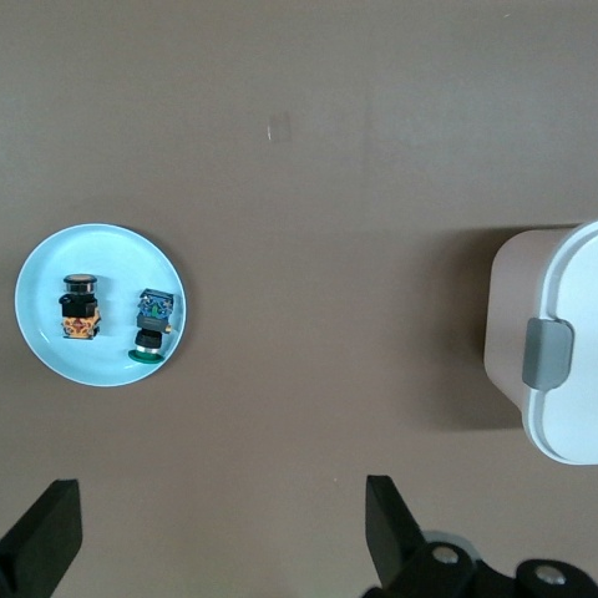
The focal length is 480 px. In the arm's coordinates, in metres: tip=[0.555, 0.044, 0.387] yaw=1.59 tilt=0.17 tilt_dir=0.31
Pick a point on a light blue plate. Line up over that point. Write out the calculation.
Light blue plate: pixel (126, 262)
Where the gripper would land: (230, 273)
Error right in the picture ≈ -0.115 m
Error up in the picture ≈ 0.016 m
Picture right, in the arm's axes = (cos(yaw), sin(yaw)) = (cos(1.59), sin(1.59)) = (-0.019, 1.000)
Picture up, in the arm's axes = (-sin(yaw), cos(yaw)) = (-1.000, -0.019)
Move = error right × picture right + error up × picture up = -0.115 × (-0.019, 1.000) + 0.016 × (-1.000, -0.019) = (-0.014, -0.115) m
Goal = tip + move = (0.555, 0.044) + (-0.014, -0.115) = (0.541, -0.071) m
Length of the move = √((-0.014)² + (-0.115)²) = 0.116 m
Lined up already (within 0.02 m)? 0.116 ≥ 0.02, so no
